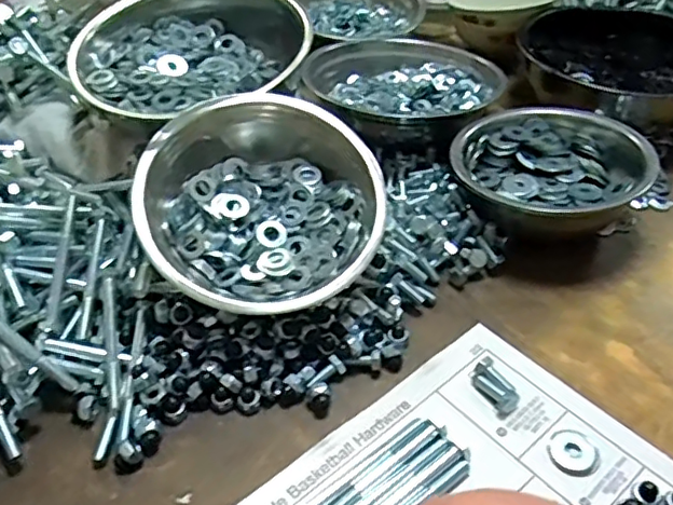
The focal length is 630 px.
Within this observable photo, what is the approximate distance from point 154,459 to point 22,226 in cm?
21.5

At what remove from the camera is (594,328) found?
502 millimetres

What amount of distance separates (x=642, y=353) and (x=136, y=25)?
568 millimetres

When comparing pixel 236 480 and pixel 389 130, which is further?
pixel 389 130

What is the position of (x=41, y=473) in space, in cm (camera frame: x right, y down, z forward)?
(-19.5, 14.6, 41.7)

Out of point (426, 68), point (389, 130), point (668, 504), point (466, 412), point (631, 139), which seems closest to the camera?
point (668, 504)

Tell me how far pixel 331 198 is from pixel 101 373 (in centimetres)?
22.1

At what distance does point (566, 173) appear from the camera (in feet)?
1.972

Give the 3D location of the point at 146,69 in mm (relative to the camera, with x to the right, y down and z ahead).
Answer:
(-179, -172, 592)

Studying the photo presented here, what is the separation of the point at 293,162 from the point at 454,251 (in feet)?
0.520

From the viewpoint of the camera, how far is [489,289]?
53.7 cm

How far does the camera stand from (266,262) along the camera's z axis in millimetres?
482

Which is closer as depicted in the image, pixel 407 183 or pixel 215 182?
pixel 215 182

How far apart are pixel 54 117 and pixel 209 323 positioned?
282mm

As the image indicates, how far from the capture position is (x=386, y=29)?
0.862 meters

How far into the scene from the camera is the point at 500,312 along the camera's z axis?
0.515 meters

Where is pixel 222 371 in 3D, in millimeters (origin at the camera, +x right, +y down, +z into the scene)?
(-82, 85, 451)

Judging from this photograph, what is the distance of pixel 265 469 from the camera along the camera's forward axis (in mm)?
413

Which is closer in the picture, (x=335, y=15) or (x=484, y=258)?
(x=484, y=258)

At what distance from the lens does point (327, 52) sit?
700 millimetres

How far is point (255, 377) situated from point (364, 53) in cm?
45.1

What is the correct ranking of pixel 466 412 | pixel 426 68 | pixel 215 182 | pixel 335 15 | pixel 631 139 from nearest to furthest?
pixel 466 412, pixel 215 182, pixel 631 139, pixel 426 68, pixel 335 15

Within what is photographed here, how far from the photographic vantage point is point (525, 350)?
48.6cm
